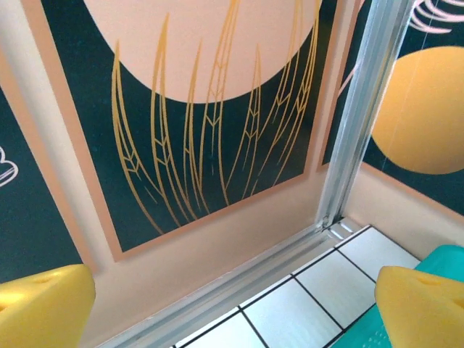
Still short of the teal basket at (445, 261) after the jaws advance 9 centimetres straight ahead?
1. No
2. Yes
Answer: 2.
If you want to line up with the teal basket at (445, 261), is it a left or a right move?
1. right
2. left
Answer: 1.
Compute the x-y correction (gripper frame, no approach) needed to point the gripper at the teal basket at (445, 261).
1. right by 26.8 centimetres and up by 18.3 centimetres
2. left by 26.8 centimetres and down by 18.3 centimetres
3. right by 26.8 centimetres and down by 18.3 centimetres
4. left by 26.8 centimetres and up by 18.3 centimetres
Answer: 3.
